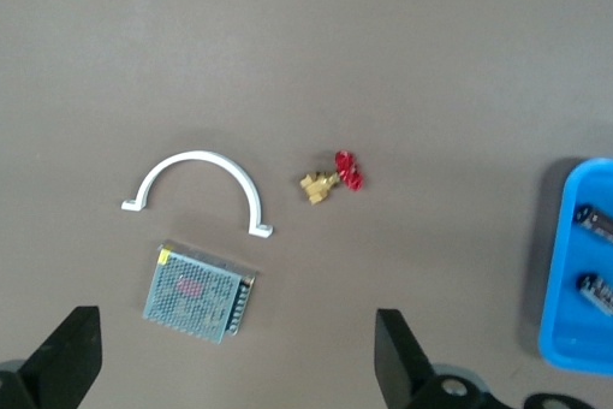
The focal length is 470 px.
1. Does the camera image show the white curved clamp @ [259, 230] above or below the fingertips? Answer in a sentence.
In the camera image, the white curved clamp @ [259, 230] is above the fingertips.
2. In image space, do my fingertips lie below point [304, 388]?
No.
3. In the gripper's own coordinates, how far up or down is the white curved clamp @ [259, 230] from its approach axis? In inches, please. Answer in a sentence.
In the gripper frame, the vertical correction needed to align with the white curved clamp @ [259, 230] is 2.7 in down.
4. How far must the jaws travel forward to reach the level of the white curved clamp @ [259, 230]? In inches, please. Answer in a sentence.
The forward distance from the fingertips along the tool axis to the white curved clamp @ [259, 230] is 16.9 in.
